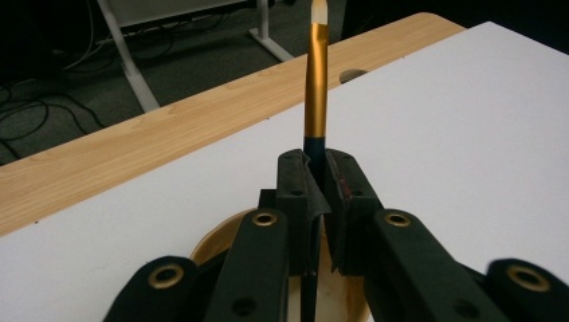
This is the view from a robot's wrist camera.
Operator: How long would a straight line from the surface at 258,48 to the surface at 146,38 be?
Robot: about 686 mm
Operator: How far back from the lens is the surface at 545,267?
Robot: about 199 mm
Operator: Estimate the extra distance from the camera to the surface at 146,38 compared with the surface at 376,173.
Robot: about 1503 mm
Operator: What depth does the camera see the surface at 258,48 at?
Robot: about 1701 mm
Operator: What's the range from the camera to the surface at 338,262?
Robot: about 82 mm
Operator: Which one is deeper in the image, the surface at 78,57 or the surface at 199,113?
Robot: the surface at 78,57
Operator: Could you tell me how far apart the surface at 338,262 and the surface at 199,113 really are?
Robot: about 277 mm
